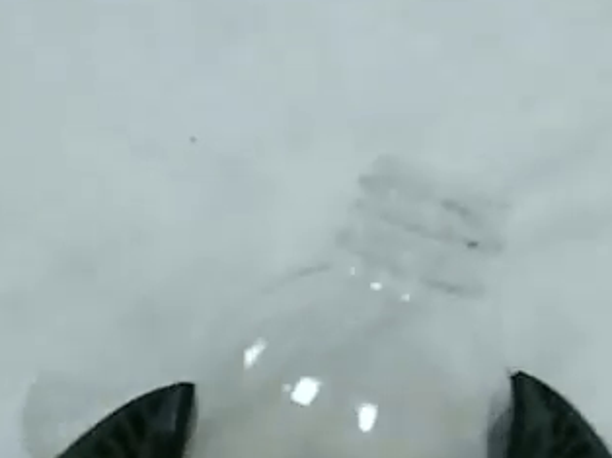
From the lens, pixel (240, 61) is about 6.0 in away.
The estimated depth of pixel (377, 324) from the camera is 5.7 in.
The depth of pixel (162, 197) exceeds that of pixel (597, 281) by 1.2 in.
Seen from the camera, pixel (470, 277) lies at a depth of 5.4 in.
